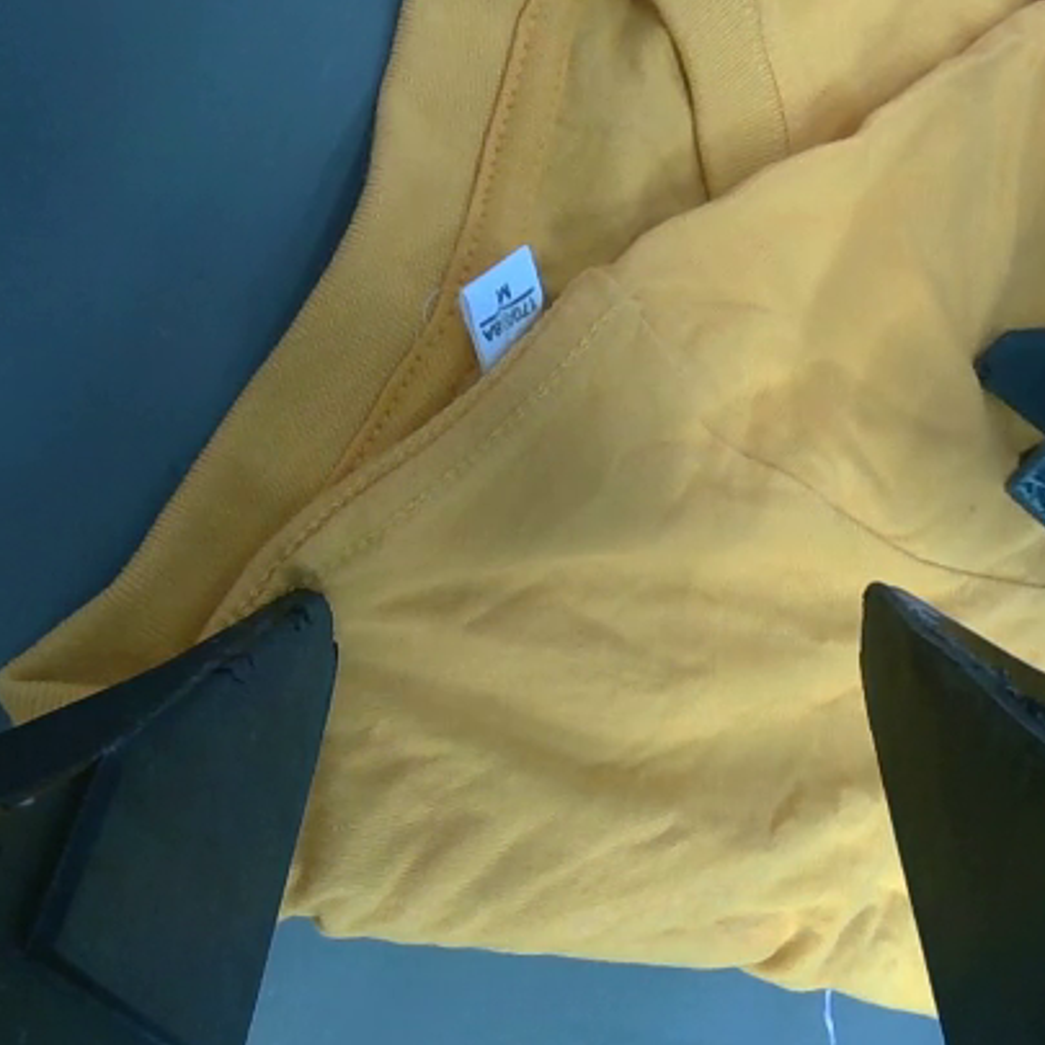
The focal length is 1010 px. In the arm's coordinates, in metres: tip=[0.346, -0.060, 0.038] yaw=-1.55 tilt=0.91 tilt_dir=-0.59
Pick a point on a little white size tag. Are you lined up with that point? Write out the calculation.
Little white size tag: pixel (501, 303)
Going straight down, the gripper lands at: (514, 584)
Gap right in the picture ≈ -0.002 m
Gap up in the picture ≈ 0.045 m
Picture right, in the arm's axes = (cos(yaw), sin(yaw)) = (cos(-1.55), sin(-1.55)) = (0.021, -1.000)
Picture up, in the arm's axes = (-sin(yaw), cos(yaw)) = (1.000, 0.021)
Move = gap right × picture right + gap up × picture up = -0.002 × (0.021, -1.000) + 0.045 × (1.000, 0.021) = (0.045, 0.003) m
Goal = tip + move = (0.346, -0.060) + (0.045, 0.003) = (0.391, -0.057) m
Length of the move = √(0.045² + 0.003²) = 0.045 m
Lined up (within 0.02 m)? 0.045 ≥ 0.02, so no
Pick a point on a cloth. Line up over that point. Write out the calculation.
Cloth: pixel (816, 127)
Going straight down, the gripper lands at: (514, 584)
Gap right in the picture ≈ 0.069 m
Gap up in the picture ≈ 0.079 m
Picture right, in the arm's axes = (cos(yaw), sin(yaw)) = (cos(-1.55), sin(-1.55)) = (0.021, -1.000)
Picture up, in the arm's axes = (-sin(yaw), cos(yaw)) = (1.000, 0.021)
Move = gap right × picture right + gap up × picture up = 0.069 × (0.021, -1.000) + 0.079 × (1.000, 0.021) = (0.080, -0.067) m
Goal = tip + move = (0.346, -0.060) + (0.080, -0.067) = (0.426, -0.127) m
Length of the move = √(0.080² + (-0.067)²) = 0.104 m
Lined up to begin with (within 0.02 m)? 0.104 ≥ 0.02, so no
